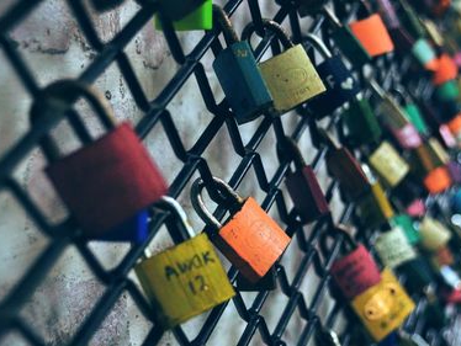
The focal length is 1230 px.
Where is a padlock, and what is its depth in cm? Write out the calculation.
Pixel: (101, 170)
Edges: (54, 83), (139, 241)
Apparent span = sqrt((139 - 54)**2 + (241 - 83)**2) = 179 px
Physical span ~ 7.6 cm
Depth = focal length * physical span / apparent span = 1230 * 7.6 / 179 = 52.2 cm
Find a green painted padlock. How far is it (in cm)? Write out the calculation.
Pixel: (184, 273)
Edges: (174, 200), (186, 320)
Apparent span = sqrt((186 - 174)**2 + (320 - 200)**2) = 121 px
Physical span ~ 5.8 cm
Depth = focal length * physical span / apparent span = 1230 * 5.8 / 121 = 59.0 cm
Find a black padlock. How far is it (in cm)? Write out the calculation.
Pixel: (239, 74)
Edges: (217, 5), (254, 118)
Apparent span = sqrt((254 - 217)**2 + (118 - 5)**2) = 119 px
Physical span ~ 6.3 cm
Depth = focal length * physical span / apparent span = 1230 * 6.3 / 119 = 65.1 cm
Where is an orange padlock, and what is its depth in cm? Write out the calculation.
Pixel: (243, 230)
Edges: (199, 179), (271, 266)
Apparent span = sqrt((271 - 199)**2 + (266 - 179)**2) = 113 px
Physical span ~ 6.0 cm
Depth = focal length * physical span / apparent span = 1230 * 6.0 / 113 = 65.3 cm
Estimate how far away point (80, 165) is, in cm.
51.4
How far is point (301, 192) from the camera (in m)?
0.751
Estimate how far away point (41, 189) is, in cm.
65.3
